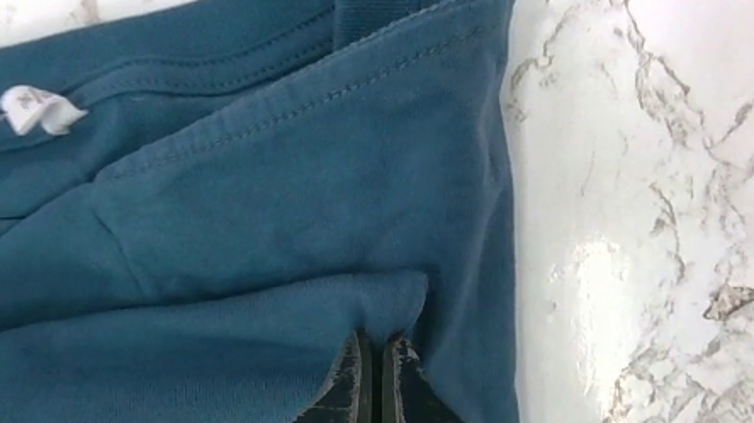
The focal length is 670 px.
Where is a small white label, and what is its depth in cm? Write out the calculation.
Pixel: (28, 106)
Edge pixels: (0, 110), (85, 110)
Size in the image = 85 - 0 = 85 px
Actual size: about 2.0 cm
Depth = focal length * actual size / size in the image = 670 * 2.0 / 85 = 15.8 cm
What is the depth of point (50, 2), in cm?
17.8
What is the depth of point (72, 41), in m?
0.172
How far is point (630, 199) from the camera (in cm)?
16.2
